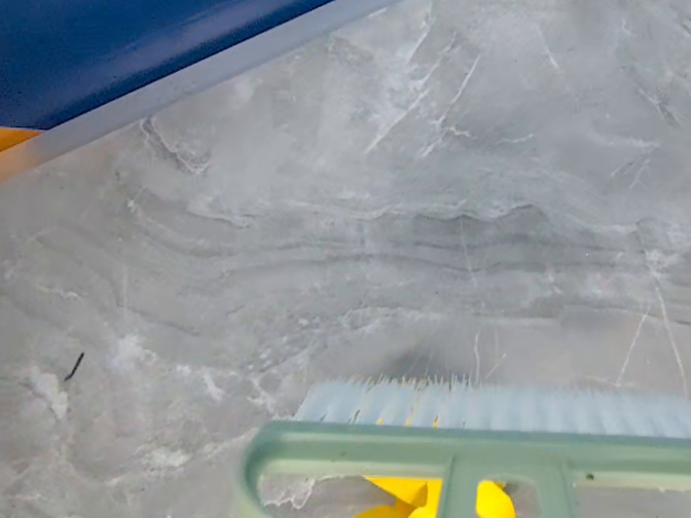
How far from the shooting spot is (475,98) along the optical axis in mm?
284

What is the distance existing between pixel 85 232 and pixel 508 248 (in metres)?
0.177

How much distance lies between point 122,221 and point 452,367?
0.153 metres

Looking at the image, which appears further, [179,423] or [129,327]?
[129,327]

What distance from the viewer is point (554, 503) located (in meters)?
0.100

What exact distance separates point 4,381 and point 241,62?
15.4 centimetres

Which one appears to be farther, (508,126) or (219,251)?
(219,251)

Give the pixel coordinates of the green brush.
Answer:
[501,416]

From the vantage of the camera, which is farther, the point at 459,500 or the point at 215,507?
the point at 215,507

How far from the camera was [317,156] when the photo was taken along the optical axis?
29.9cm

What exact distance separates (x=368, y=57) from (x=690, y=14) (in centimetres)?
14.2

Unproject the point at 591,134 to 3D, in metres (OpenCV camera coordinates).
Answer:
(0.098, -0.047, 0.260)

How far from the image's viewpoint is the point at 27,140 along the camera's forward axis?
1.223 ft

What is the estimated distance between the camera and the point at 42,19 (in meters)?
0.328

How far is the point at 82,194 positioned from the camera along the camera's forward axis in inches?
12.98

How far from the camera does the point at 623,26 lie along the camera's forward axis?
27.2 centimetres

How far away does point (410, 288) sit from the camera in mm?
265

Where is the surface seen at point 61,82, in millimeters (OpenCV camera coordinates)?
(-126, -79, 358)
